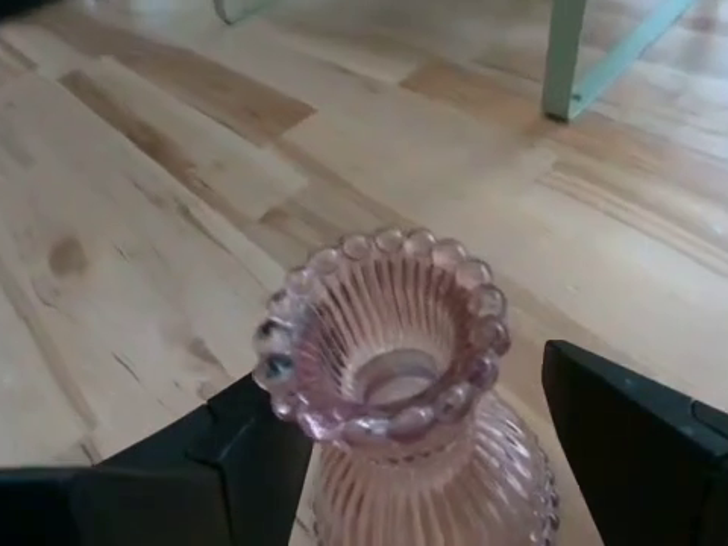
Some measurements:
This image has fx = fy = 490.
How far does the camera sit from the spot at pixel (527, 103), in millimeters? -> 262 mm
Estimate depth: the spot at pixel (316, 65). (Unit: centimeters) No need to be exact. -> 34 cm
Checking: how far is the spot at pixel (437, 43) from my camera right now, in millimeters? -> 328 mm
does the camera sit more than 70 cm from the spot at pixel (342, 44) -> no
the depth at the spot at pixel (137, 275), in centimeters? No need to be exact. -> 23 cm
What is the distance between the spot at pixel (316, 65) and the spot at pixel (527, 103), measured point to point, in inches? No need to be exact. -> 6 in
